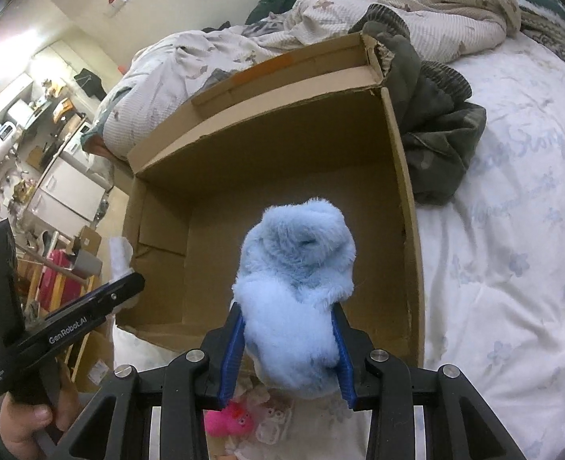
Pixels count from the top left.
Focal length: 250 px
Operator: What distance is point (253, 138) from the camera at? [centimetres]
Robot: 20.7
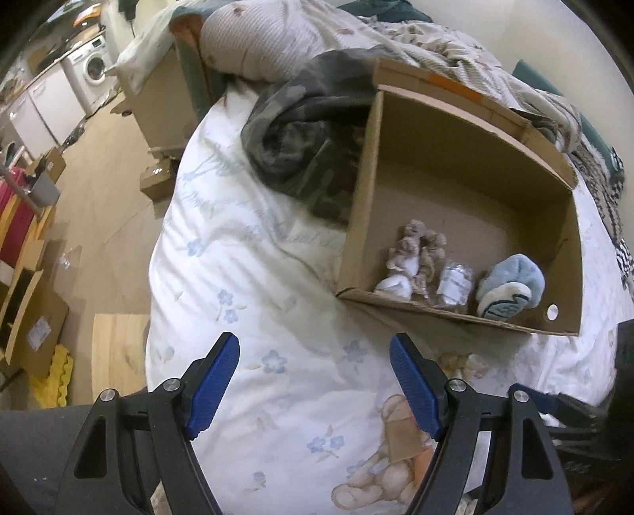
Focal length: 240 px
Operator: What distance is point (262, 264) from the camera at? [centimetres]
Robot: 23.7
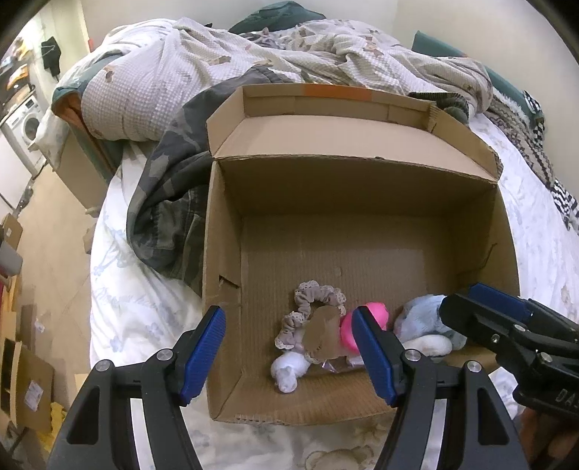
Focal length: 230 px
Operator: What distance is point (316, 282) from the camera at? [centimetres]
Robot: 22.6
